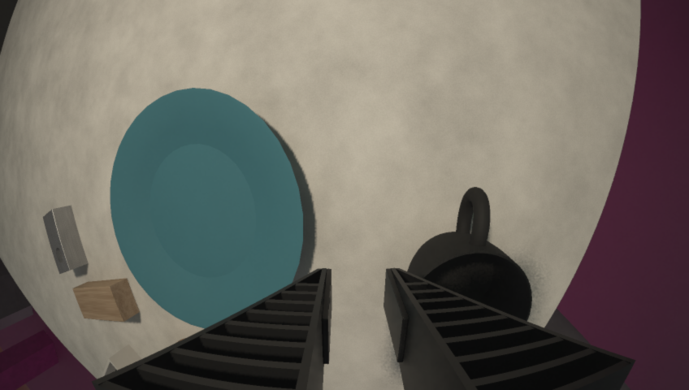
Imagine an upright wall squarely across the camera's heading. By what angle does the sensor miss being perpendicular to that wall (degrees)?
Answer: 12
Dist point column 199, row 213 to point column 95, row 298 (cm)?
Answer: 19.5
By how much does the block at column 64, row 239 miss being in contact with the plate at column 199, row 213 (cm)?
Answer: 11.7
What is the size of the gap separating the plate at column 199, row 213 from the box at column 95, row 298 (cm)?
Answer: 4.2
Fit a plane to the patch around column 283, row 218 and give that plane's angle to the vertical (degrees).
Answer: 66
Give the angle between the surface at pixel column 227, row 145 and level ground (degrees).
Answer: 21
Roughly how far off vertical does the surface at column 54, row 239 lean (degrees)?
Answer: 89
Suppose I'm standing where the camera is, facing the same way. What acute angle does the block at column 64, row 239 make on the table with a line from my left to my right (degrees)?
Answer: 72
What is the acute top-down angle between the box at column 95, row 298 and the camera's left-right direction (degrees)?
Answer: 14
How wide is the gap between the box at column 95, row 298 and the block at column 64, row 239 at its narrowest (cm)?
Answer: 2.3
